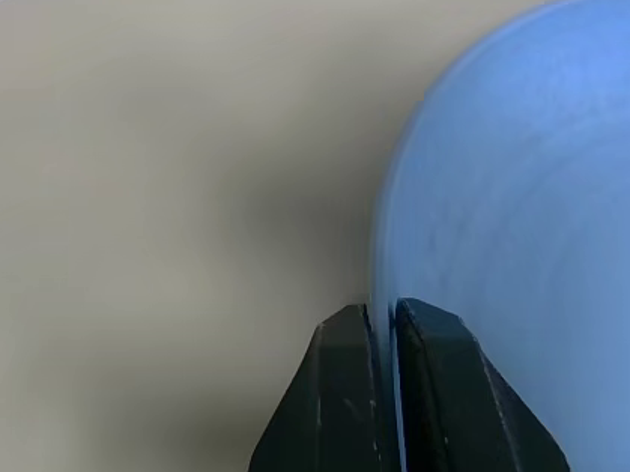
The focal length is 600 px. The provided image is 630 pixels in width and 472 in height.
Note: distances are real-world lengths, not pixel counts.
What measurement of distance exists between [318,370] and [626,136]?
112mm

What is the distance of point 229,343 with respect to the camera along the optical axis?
132 mm

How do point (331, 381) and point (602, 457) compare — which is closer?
point (331, 381)

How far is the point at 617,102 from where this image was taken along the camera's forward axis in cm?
14.6

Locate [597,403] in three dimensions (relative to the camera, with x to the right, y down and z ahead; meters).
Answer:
(0.053, 0.032, 0.108)

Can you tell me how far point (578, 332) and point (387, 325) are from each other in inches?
1.81

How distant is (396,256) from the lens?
0.371 ft

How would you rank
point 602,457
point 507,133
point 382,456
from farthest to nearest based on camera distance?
1. point 507,133
2. point 602,457
3. point 382,456

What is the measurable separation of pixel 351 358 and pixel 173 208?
90 mm

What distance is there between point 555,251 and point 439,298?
0.032 m

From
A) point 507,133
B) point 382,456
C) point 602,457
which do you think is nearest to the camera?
point 382,456

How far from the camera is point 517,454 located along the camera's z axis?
63 millimetres

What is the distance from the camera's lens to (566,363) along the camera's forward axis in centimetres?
11.3

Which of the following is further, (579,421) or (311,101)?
(311,101)

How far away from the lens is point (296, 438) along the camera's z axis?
0.065 metres

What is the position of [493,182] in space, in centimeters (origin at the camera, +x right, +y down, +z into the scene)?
(4.0, -1.2, 13.2)

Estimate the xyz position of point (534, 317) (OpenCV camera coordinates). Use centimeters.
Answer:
(4.5, 1.7, 11.9)

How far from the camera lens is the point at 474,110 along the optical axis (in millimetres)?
133

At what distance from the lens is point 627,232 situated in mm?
131

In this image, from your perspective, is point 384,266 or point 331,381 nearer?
point 331,381

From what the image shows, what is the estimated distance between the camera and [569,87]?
143 mm

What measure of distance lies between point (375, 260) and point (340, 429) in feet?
0.171
